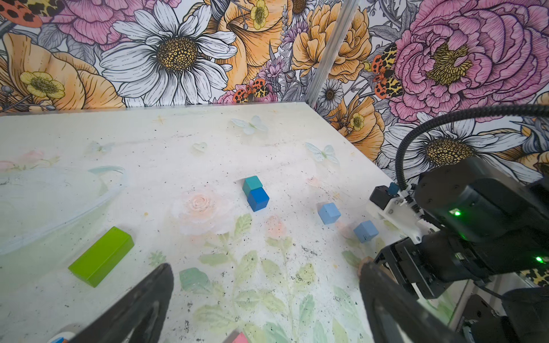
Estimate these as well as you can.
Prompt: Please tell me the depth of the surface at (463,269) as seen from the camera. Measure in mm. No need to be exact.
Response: 230 mm

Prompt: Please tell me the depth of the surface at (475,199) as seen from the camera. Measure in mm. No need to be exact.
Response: 183 mm

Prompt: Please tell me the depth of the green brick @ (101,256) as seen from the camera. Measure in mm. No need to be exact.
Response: 247 mm

